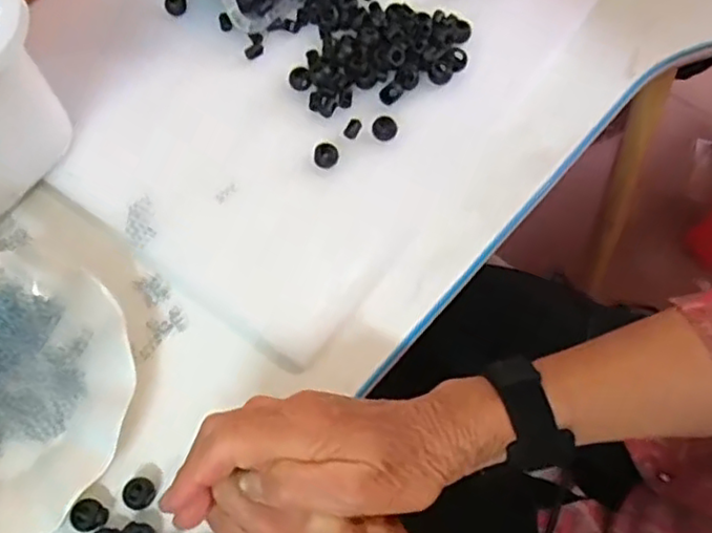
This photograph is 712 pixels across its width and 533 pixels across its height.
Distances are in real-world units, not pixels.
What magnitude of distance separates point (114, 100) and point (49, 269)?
0.15 metres

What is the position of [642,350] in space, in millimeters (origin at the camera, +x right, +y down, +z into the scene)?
(143, 42, 343)

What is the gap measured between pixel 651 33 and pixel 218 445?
444 mm

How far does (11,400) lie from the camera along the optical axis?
0.42m

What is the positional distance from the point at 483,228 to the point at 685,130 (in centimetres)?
103.0

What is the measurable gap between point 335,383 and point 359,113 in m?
0.20

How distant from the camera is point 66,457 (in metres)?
0.40

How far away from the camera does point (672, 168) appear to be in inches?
49.43

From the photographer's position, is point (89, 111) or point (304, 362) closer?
point (304, 362)

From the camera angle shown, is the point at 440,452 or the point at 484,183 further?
the point at 484,183

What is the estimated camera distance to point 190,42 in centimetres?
54.8

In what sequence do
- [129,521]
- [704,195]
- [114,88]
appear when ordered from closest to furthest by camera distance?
[129,521] < [114,88] < [704,195]

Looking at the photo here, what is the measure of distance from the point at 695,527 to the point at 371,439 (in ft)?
0.67

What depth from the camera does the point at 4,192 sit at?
0.47 meters

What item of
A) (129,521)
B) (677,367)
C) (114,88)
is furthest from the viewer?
(114,88)

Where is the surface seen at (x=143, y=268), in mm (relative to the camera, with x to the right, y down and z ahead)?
(-143, 1, 463)

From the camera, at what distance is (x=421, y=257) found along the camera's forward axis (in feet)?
1.52

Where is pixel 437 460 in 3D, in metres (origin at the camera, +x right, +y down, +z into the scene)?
(0.040, 0.096, 0.341)

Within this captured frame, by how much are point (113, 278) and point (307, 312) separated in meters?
0.14

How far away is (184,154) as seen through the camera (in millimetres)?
492

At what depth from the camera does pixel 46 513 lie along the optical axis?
380 millimetres

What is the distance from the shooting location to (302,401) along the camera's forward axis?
0.34m

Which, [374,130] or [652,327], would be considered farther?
[374,130]
